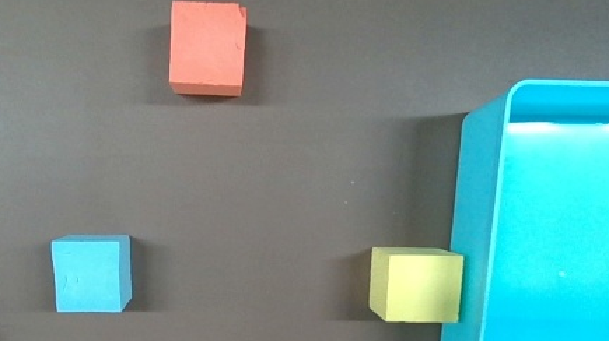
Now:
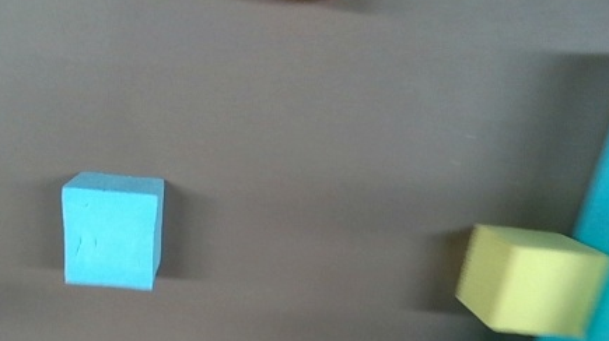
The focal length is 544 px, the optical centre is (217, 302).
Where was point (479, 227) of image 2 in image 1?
[374, 249]
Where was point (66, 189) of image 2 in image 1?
[54, 242]
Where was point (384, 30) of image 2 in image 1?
[275, 114]
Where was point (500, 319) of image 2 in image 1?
[390, 312]
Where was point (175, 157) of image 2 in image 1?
[136, 217]
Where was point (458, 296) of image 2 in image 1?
[369, 306]
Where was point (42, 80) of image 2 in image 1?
[37, 172]
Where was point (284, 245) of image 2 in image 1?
[226, 276]
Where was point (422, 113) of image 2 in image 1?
[313, 169]
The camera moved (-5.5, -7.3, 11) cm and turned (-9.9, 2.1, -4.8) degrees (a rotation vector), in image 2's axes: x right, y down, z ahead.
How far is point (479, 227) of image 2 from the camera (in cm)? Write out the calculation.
Match in image 1: (374, 249)
Lens distortion: small
Without the rotation = (374, 249) rotated by (9.9, -2.1, 4.8) degrees = (365, 166)
Shift in x = 365 - 479 = -114 px
Pixels from centre = 365 - 217 = 148 px
Depth = (focal length × move right - pixels from centre × move ahead) / shift = (544 × (-5.5) - 148 × 11) / (-114) = (-2992 - 1628) / (-114) = -4620 / (-114) = 40.5 cm
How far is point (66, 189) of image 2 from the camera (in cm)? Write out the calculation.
Match in image 1: (54, 242)
Lens distortion: small
Without the rotation = (54, 242) rotated by (9.9, -2.1, 4.8) degrees = (35, 128)
Shift in y = 128 - 189 = -61 px
Pixels from centre = 128 - 302 = -174 px
Depth = (focal length × move down - pixels from centre × move ahead) / shift = (544 × (-7.3) - (-174) × 11) / (-61) = (-3971.2 - (-1914)) / (-61) = -2057.2 / (-61) = 33.7 cm
